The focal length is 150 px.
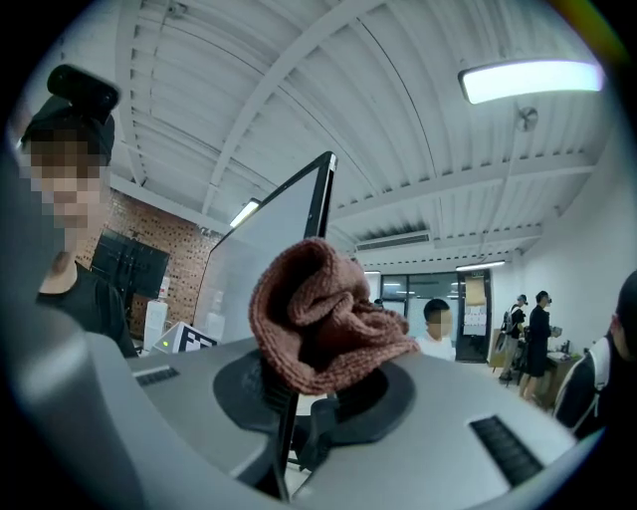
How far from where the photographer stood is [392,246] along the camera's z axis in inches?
96.40

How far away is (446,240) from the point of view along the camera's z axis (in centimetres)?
241.1

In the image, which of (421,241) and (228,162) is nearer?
(228,162)

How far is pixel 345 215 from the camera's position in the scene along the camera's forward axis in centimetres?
211.4

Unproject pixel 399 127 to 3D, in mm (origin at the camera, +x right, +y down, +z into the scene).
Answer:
(688, -1041, 929)

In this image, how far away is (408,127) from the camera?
0.913 metres

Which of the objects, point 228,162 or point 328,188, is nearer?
point 328,188

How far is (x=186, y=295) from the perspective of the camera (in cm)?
223.0

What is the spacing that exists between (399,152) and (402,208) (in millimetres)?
965

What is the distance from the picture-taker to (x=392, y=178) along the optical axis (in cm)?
150.1

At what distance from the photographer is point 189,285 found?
229.7 cm

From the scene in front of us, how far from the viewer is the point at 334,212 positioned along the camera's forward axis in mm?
2282

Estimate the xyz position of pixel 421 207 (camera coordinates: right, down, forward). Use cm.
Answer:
(149.1, -64.0, 182.9)

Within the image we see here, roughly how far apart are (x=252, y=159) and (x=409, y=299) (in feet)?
16.699

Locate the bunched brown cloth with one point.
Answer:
(328,315)

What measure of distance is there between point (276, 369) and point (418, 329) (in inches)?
200.96

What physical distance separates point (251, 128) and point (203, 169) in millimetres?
1085

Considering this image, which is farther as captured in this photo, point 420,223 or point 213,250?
point 420,223
